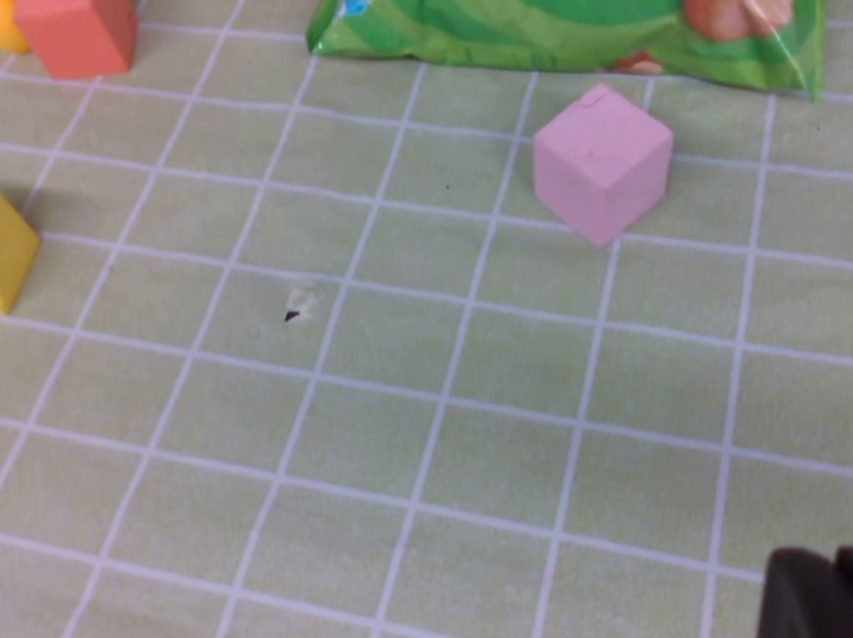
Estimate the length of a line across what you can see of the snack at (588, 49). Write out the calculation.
Physical size ≈ 20.1 cm
Edge pixels: (311, 49), (822, 49)
Size in the image = 822 − 311 = 511 px
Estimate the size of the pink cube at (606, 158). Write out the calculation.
Physical size ≈ 5.1 cm
Edge pixels: (552, 212), (650, 115)
Size in the image = √((650 − 552)² + (212 − 115)²) = 138 px
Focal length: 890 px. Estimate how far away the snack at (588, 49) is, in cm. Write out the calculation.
Depth = focal length × physical size / size in the image = 890 × 20.1 / 511 = 35.0 cm
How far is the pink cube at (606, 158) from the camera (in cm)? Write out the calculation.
Depth = focal length × physical size / size in the image = 890 × 5.1 / 138 = 32.9 cm
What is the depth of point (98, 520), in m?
0.31
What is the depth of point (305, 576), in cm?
29.2
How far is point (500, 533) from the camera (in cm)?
29.3
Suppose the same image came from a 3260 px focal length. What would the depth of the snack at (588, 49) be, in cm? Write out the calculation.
Depth = focal length × physical size / size in the image = 3260 × 20.1 / 511 = 128.2 cm
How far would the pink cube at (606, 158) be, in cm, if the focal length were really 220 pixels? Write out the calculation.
Depth = focal length × physical size / size in the image = 220 × 5.1 / 138 = 8.1 cm
